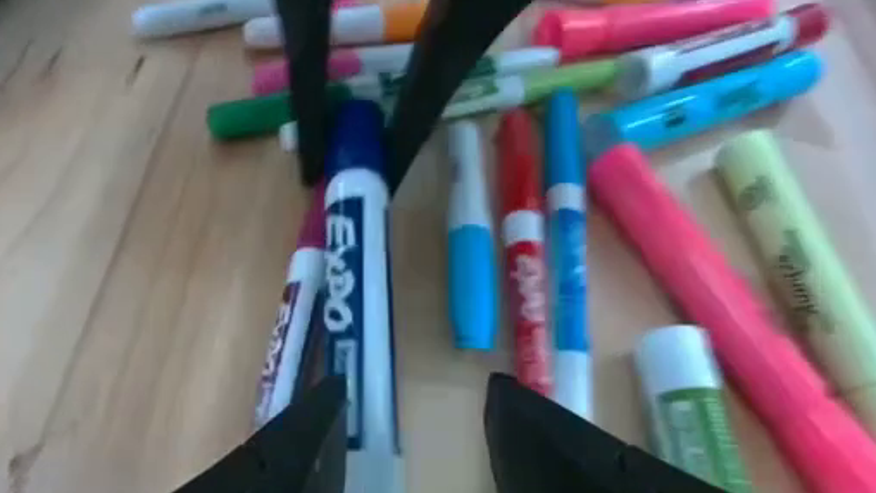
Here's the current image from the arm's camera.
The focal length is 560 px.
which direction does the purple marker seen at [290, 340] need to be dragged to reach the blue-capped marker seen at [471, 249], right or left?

Right.

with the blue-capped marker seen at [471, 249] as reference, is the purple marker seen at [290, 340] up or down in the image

Down.

